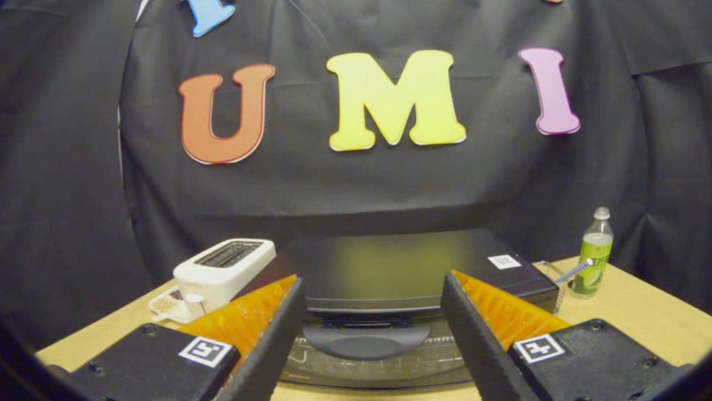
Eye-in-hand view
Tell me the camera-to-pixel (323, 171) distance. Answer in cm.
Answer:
68.1
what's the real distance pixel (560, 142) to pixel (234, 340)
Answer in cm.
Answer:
82.6
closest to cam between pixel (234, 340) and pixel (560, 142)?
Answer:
pixel (234, 340)
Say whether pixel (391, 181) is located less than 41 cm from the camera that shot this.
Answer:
Nope.
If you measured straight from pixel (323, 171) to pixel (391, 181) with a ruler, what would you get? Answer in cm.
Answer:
16.5
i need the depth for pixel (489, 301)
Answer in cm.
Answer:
11.1
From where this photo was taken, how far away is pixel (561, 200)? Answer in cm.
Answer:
63.2
